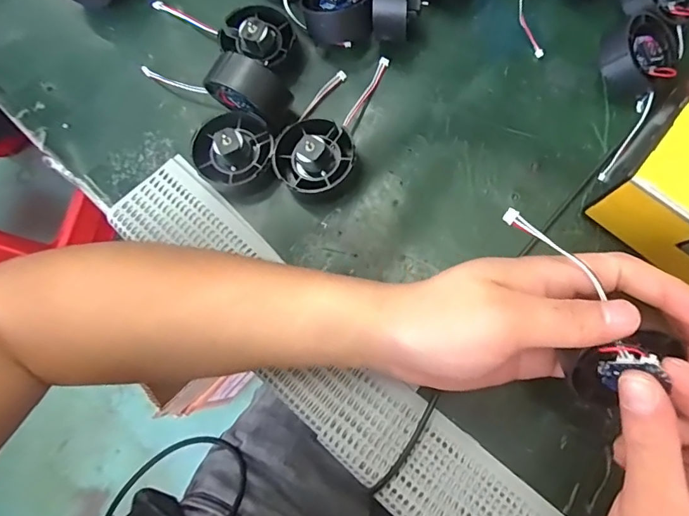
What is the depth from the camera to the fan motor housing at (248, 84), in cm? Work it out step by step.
Opposite edges: (209, 70), (290, 103)
Real span parallel to the image plane ~ 5.9 cm
Span in the image = sqrt((290 - 209)**2 + (103 - 70)**2) = 87 px
Focal length ~ 470 px
Distance from the camera = focal length * real span / span in the image = 470 * 5.9 / 87 = 31.9 cm
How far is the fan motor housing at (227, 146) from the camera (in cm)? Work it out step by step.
Opposite edges: (191, 151), (272, 151)
Real span parallel to the image plane ~ 5.4 cm
Span in the image = 272 - 191 = 81 px
Distance from the camera = focal length * real span / span in the image = 470 * 5.4 / 81 = 31.3 cm
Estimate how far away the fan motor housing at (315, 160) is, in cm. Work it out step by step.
Opposite edges: (272, 160), (358, 160)
Real span parallel to the image plane ~ 5.7 cm
Span in the image = 358 - 272 = 86 px
Distance from the camera = focal length * real span / span in the image = 470 * 5.7 / 86 = 31.2 cm
